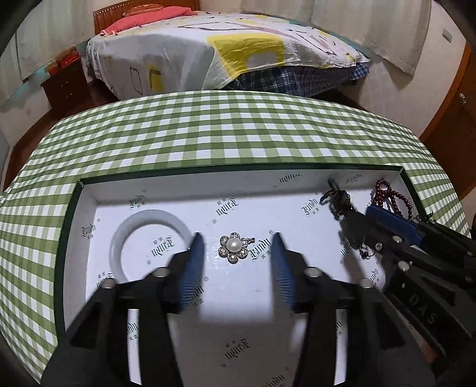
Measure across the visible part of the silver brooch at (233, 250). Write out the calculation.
Real size ≈ 2.2 cm
Opposite edges: (230, 263), (239, 234)
Apparent size = √((239 - 230)² + (263 - 234)²) = 30 px
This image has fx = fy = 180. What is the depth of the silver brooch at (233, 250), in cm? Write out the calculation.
Distance from the camera = focal length · real size / apparent size = 180 · 2.2 / 30 = 13.2 cm
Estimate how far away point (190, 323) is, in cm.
9.7
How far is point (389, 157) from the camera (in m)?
0.22
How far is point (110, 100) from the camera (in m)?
1.15
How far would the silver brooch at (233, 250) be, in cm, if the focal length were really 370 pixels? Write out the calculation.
Distance from the camera = focal length · real size / apparent size = 370 · 2.2 / 30 = 27.1 cm
